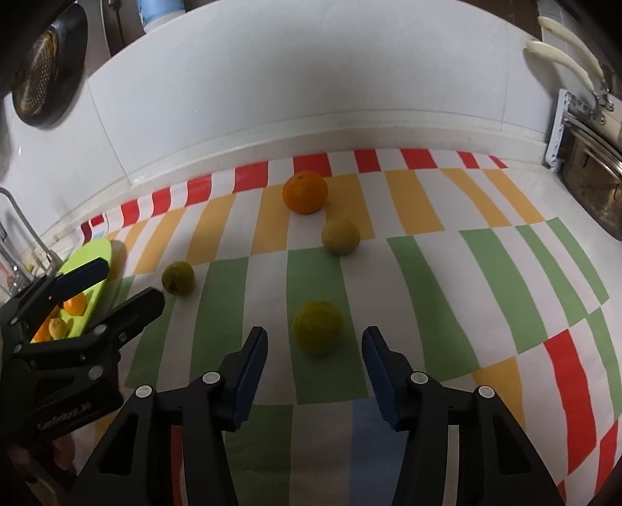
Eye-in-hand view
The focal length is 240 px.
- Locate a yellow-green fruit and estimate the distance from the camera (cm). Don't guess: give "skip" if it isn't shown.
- (x=317, y=325), 12 cm
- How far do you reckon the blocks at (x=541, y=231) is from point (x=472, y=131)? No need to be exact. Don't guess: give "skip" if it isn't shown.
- skip
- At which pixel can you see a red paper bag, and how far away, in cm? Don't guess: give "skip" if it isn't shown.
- skip
